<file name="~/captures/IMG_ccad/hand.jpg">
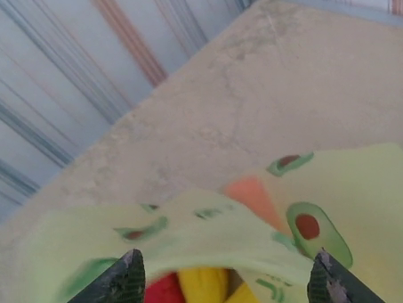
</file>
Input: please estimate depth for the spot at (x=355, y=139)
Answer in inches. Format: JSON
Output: {"answer_in": 14.1}
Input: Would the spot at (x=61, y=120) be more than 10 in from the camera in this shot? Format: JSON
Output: {"answer": true}
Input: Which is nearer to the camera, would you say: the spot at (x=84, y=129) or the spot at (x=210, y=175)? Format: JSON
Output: {"answer": "spot at (x=210, y=175)"}
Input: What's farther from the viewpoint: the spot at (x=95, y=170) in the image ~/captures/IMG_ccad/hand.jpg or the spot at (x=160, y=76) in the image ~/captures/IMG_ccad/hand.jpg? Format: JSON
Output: {"answer": "spot at (x=160, y=76) in the image ~/captures/IMG_ccad/hand.jpg"}
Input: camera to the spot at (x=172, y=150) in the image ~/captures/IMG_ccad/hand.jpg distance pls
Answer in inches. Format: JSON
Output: {"answer_in": 18.6}
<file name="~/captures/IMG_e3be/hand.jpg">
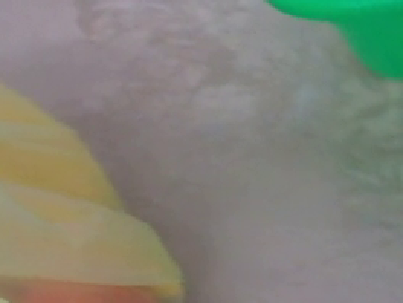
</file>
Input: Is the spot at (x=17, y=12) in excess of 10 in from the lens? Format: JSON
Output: {"answer": true}
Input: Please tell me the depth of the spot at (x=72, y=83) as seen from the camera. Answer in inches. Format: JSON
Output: {"answer_in": 16.8}
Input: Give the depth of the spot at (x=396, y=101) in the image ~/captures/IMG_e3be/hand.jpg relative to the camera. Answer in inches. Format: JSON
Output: {"answer_in": 12.7}
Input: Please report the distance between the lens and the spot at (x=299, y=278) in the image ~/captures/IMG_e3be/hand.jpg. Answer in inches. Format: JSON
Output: {"answer_in": 11.4}
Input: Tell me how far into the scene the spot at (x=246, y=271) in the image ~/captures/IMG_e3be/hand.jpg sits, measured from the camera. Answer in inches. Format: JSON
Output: {"answer_in": 11.8}
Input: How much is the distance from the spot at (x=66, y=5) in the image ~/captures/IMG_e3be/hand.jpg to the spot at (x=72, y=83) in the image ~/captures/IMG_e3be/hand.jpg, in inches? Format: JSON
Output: {"answer_in": 3.5}
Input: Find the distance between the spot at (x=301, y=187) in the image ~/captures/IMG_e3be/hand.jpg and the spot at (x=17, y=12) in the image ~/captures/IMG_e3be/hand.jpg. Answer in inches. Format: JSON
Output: {"answer_in": 12.3}
